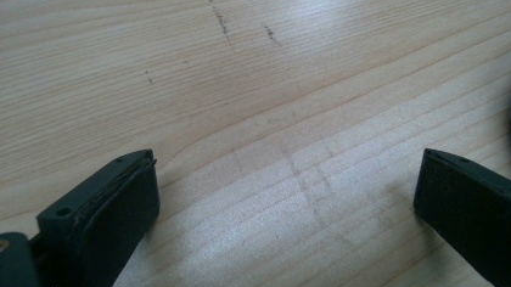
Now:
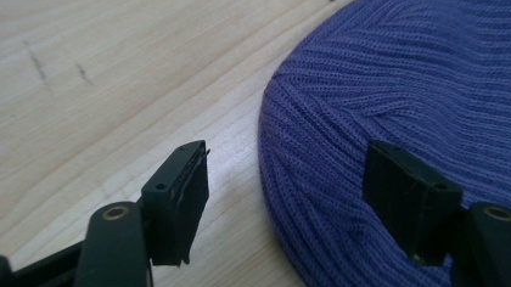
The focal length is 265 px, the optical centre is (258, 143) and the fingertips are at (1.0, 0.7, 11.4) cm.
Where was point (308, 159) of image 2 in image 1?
out of view
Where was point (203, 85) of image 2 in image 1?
[417, 67]
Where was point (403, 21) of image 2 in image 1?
out of view
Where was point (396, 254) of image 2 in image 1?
out of view
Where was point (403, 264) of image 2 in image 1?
out of view
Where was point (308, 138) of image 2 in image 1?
out of view
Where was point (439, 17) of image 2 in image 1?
out of view
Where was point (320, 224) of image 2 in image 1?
out of view
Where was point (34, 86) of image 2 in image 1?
[214, 38]
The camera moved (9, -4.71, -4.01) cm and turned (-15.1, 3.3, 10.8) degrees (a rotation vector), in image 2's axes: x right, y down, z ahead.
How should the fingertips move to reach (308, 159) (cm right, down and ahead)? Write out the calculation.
In image 1: out of view, so can't triangulate
Estimated depth ≈ 13.8 cm
Right of the camera = (x - centre x) · depth / focal length = (308 - 258) · 13.8 / 265 = 2.6 cm
Down from the camera = (y - centre y) · depth / focal length = (159 - 143) · 13.8 / 265 = 0.8 cm
Offset = (right, down, depth) - fingertips = (2.6, 0.8, 13.8) - (1.0, 0.7, 11.4) = (1.6, 0.1, 2.4) cm
If I closed now, would that point be between the fingertips? no
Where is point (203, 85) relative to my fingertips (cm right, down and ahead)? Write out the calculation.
In image 1: (417, 67)
Lens distortion: small
With the camera's turn undone = (417, 67) rotated by (15.1, -3.3, -10.8) degrees = (391, -44)
Shift in x = 391 - 203 = 188 px
Pixels from centre = 391 - 258 = 133 px
Depth = (focal length · move right - pixels from centre · move ahead) / shift = (265 · 9 - 133 · (-4.01)) / 188 = (2385 - (-533.33)) / 188 = 2918.33 / 188 = 15.5 cm
Right of the camera = (x - centre x) · depth / focal length = (203 - 258) · 15.5 / 265 = -3.2 cm
Down from the camera = (y - centre y) · depth / focal length = (85 - 143) · 15.5 / 265 = -3.4 cm
Offset = (right, down, depth) - fingertips = (-3.2, -3.4, 15.5) - (1.0, 0.7, 11.4) = (-4.2, -4.1, 4.1) cm
If I closed now, would that point be between the fingertips? no
